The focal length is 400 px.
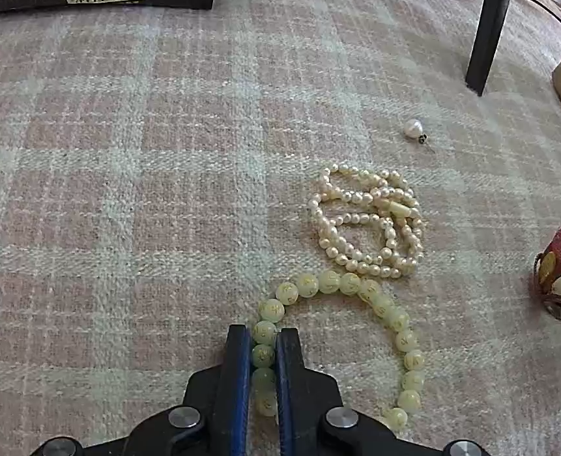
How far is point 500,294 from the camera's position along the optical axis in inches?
6.00

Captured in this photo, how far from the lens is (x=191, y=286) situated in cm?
12.5

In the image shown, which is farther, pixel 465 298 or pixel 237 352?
pixel 465 298

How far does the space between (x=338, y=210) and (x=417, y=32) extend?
6.35 inches

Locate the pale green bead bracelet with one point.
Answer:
(349, 340)

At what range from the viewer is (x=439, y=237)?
15.8 centimetres

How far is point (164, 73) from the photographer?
16.3 centimetres

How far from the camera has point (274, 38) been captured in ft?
0.621

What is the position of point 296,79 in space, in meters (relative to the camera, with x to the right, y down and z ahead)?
(0.008, -0.069, 0.178)

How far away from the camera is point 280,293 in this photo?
0.129 meters

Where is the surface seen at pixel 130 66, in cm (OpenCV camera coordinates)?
(-6.6, -7.3, 16.1)

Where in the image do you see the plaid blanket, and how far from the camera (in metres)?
(30, 190), 0.125 metres

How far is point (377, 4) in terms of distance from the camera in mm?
235

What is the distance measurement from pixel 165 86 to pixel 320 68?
0.076 metres

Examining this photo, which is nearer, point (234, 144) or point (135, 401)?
point (135, 401)

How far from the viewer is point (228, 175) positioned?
14.6 cm

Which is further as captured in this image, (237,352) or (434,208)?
(434,208)

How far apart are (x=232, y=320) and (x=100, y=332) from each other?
0.042 metres

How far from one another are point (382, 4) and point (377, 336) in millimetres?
219
